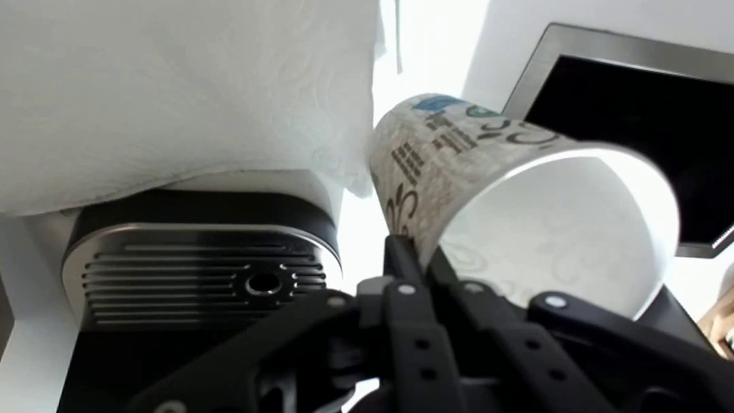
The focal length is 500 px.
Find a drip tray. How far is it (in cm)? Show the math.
Pixel: (190, 259)
Edge pixels: (63, 261), (338, 256)
Size in the image = sqrt((338 - 63)^2 + (261 - 256)^2) = 275 px
Real size: about 18.6 cm
Depth = focal length * real size / size in the image = 500 * 18.6 / 275 = 33.8 cm
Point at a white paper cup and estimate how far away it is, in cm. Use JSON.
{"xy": [546, 208], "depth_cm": 20.5}
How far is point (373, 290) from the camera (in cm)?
13.7
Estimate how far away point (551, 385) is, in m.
0.09
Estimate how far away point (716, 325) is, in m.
0.53
